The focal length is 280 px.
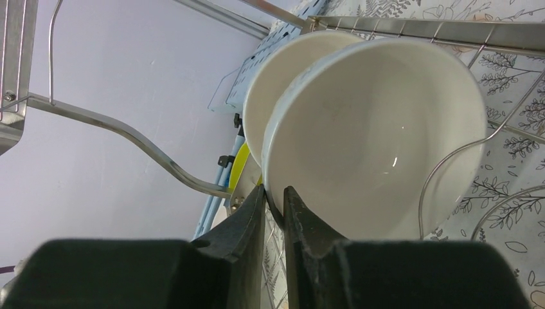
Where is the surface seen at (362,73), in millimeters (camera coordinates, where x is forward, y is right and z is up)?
(142, 45, 43)

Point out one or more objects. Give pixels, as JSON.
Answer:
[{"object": "back bowl", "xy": [283, 77]}]

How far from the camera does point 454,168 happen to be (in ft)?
0.517

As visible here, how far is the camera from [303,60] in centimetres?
18.2

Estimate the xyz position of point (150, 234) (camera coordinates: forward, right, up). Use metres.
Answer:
(0.838, -0.379, -0.231)

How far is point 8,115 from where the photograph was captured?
0.285 metres

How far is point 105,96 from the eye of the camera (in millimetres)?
734

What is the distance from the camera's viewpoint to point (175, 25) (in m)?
0.759

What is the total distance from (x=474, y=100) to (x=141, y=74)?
79.7cm

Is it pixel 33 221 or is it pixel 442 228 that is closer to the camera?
pixel 442 228

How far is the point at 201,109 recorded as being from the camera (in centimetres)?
82.3

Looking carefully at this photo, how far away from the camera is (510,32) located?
0.632 ft

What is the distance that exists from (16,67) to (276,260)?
37.9 cm

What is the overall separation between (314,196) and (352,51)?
8.6 centimetres

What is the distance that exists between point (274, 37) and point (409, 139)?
1.965ft

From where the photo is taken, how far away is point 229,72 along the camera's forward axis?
2.726ft

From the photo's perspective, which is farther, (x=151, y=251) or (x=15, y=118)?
(x=15, y=118)

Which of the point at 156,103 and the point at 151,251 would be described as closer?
the point at 151,251
